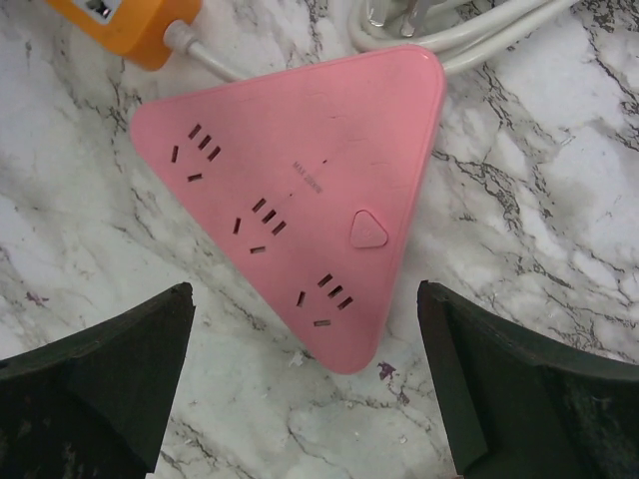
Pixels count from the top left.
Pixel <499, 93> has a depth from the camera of 0.18 meters.
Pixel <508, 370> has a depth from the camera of 0.08 meters.
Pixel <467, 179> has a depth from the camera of 0.19 meters.
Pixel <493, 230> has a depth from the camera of 0.19 meters.
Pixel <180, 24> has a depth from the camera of 0.18 meters.
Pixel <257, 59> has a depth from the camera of 0.19 meters.
